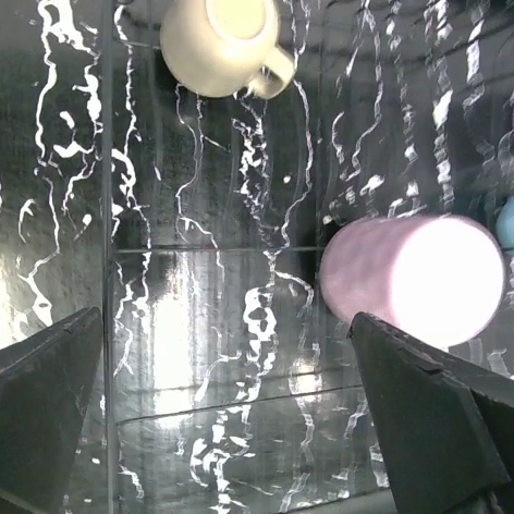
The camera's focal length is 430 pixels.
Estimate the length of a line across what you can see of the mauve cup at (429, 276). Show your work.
Real size ≈ 12.7 cm
Opposite edges: (326, 248), (501, 296)
Size in the image = √((501 - 326)² + (296 - 248)²) = 181 px
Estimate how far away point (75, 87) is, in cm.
28.5
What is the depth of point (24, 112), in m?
0.276
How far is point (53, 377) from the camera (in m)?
0.105
